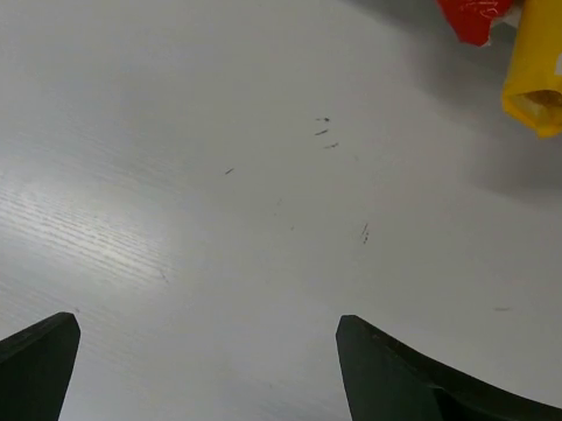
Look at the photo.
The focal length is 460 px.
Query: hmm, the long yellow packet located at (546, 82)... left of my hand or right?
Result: Right.
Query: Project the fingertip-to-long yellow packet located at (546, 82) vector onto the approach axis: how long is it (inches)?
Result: Approx. 5.6 inches.
